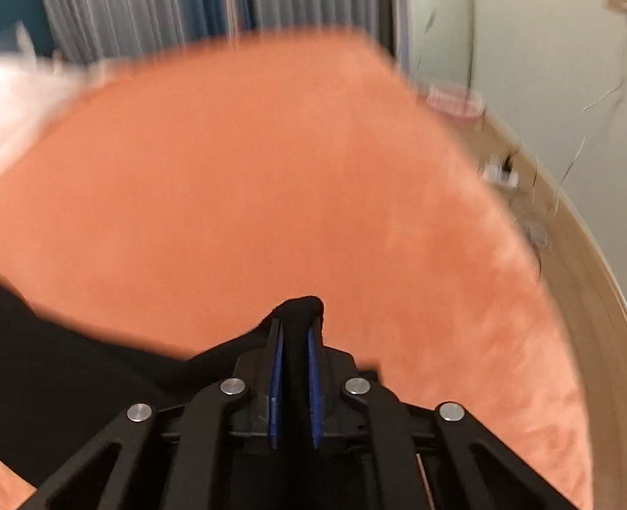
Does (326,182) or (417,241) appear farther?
(326,182)

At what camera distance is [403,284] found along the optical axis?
217 millimetres

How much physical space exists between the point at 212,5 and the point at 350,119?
1.656 m

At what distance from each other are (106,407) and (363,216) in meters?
0.250

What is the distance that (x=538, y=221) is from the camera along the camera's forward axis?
955 mm

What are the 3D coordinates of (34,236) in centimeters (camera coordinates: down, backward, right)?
(-2.5, -29.7, -39.4)

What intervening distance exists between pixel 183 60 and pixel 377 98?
3.051 ft

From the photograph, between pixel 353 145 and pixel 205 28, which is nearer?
pixel 353 145

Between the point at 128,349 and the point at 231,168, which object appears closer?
the point at 128,349

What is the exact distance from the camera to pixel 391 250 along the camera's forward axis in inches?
9.39

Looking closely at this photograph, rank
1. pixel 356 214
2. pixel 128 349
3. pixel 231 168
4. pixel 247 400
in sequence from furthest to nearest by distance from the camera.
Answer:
pixel 231 168 > pixel 356 214 > pixel 128 349 > pixel 247 400

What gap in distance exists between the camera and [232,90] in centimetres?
55.3

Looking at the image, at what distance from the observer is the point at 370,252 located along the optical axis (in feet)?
0.785

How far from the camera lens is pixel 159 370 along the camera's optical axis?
16.8 centimetres

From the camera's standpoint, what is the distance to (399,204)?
0.275 metres

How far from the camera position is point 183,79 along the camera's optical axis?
27.94 inches

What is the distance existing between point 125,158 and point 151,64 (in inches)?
41.01

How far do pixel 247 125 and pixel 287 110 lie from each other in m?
0.073

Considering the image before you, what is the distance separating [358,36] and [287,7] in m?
0.702

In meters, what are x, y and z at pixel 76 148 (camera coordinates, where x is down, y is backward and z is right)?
(-0.228, -0.479, -0.504)

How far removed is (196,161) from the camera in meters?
0.358

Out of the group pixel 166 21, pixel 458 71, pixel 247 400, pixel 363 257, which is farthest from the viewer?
pixel 458 71

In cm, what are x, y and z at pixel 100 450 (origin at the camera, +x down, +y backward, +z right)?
(4.6, -4.6, -4.8)
